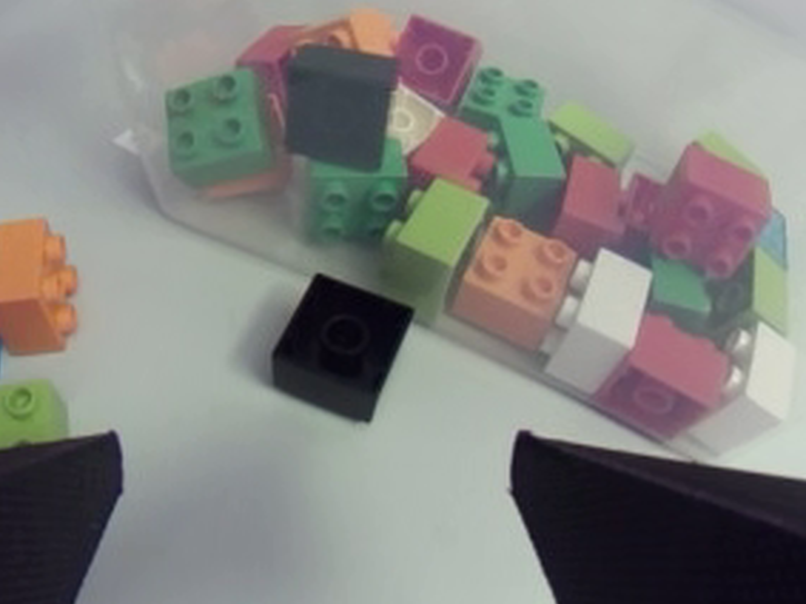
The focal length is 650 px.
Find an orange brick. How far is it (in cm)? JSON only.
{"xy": [511, 289], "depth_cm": 17.8}
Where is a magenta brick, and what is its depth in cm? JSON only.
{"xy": [437, 49], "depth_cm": 12.8}
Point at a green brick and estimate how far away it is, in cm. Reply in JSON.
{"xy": [12, 414], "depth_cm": 16.2}
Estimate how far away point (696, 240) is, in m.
0.127
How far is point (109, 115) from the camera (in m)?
0.269
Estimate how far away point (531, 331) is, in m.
0.188
